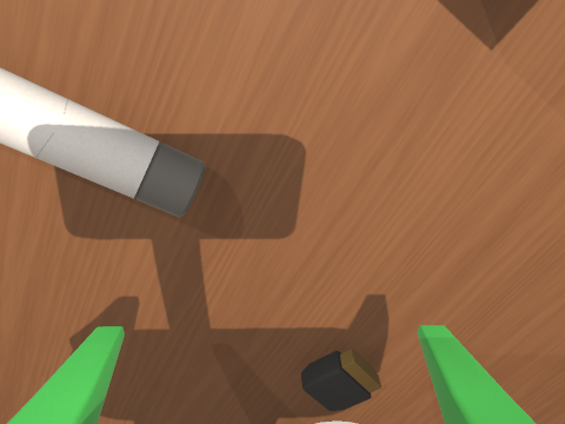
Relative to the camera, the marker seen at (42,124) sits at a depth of 4 inches.
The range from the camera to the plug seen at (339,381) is 7 inches.
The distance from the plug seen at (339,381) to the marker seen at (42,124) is 6 inches.
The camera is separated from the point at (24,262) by 6 inches.
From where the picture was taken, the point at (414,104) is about 5 inches away.
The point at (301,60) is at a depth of 5 inches.
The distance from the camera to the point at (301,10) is 4 inches.
